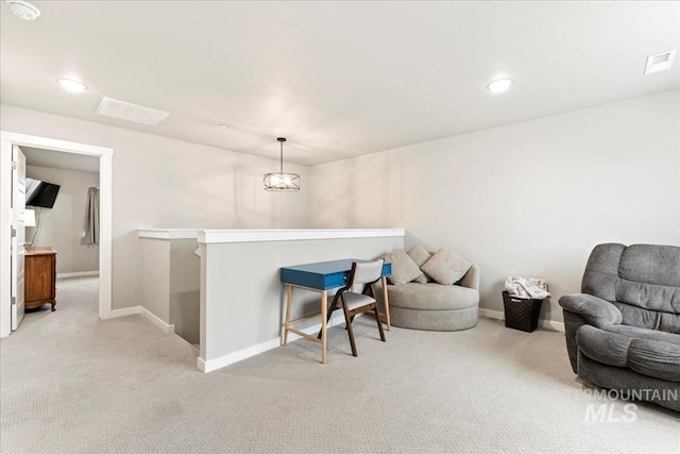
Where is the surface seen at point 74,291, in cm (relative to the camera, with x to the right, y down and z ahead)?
(-459, 112, 523)

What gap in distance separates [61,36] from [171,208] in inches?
101

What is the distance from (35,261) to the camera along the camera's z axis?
397 centimetres

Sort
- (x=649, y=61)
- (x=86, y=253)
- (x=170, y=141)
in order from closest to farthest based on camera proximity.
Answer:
1. (x=649, y=61)
2. (x=170, y=141)
3. (x=86, y=253)

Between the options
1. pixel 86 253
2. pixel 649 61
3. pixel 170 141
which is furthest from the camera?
pixel 86 253

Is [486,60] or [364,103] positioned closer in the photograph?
[486,60]

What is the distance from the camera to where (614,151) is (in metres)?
3.10

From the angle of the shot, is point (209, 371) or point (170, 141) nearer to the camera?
point (209, 371)

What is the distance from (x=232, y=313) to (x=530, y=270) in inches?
133

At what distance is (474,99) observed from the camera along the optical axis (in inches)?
119

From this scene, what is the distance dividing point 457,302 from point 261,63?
3.04 metres

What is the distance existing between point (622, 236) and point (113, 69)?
16.2 feet

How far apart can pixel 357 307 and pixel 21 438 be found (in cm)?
226

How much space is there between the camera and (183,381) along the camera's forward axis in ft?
7.36

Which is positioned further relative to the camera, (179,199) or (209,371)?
(179,199)

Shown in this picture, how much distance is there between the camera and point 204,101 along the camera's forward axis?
309 cm

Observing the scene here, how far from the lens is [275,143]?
15.2 feet

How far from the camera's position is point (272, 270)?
284 cm

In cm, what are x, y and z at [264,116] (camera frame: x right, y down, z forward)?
(-88, -128, 351)

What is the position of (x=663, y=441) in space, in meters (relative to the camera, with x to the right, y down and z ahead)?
(1.75, 1.16, 1.63)

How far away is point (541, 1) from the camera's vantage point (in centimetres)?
171

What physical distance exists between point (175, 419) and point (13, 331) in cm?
287

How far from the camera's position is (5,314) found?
122 inches
